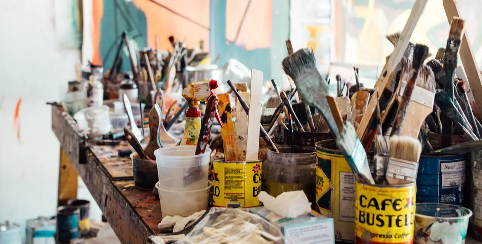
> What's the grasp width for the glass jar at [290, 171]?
Something like 0.10 metres.
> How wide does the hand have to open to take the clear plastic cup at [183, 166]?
It's about 0.10 metres across.
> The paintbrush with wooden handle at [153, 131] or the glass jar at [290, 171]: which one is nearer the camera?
The glass jar is nearer the lens.
